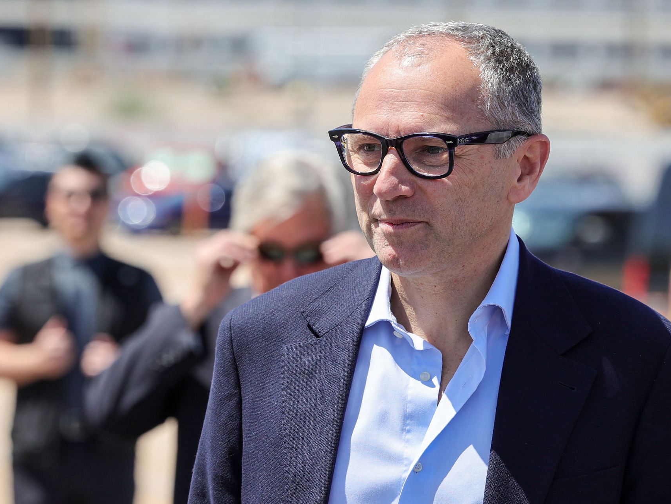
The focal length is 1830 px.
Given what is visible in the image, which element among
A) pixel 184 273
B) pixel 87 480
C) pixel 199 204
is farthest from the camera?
pixel 199 204

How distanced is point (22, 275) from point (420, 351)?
4542mm

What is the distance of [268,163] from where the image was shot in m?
5.61

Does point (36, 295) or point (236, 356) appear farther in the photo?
point (36, 295)

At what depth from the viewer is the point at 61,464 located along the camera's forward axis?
7.17m

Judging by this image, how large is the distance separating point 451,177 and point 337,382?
461 millimetres

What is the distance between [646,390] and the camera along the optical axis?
3173 mm

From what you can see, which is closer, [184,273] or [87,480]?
[87,480]

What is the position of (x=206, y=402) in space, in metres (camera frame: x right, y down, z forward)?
(-0.36, 0.43, 5.17)

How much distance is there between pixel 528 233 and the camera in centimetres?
2022

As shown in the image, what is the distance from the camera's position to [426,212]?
3241mm

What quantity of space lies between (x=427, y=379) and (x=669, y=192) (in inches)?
430

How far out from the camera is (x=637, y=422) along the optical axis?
3.17 m

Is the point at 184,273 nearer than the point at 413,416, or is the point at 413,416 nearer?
the point at 413,416

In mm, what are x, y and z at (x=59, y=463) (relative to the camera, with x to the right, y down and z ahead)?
(-1082, 827, 7174)

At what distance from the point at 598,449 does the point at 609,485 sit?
2.5 inches

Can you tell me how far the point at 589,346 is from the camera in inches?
129

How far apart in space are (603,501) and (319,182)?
241 centimetres

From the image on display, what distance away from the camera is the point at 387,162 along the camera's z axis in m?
3.20

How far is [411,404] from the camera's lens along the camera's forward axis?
11.0ft

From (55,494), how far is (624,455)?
4.33 meters

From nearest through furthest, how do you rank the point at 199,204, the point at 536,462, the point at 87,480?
the point at 536,462, the point at 87,480, the point at 199,204

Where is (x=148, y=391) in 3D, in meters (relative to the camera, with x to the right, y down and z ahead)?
(-0.53, 0.40, 5.20)
